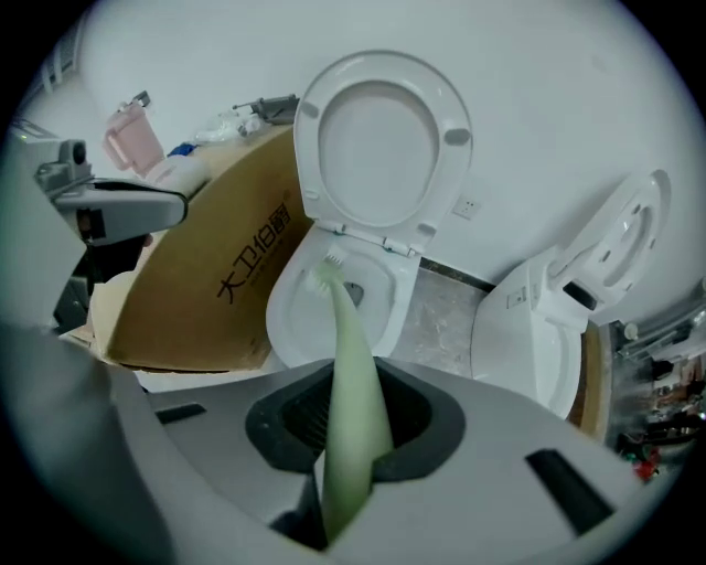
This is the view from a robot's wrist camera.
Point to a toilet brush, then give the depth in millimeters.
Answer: 350,370, 85mm
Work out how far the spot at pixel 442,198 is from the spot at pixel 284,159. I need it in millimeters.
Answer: about 448mm
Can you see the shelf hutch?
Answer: no
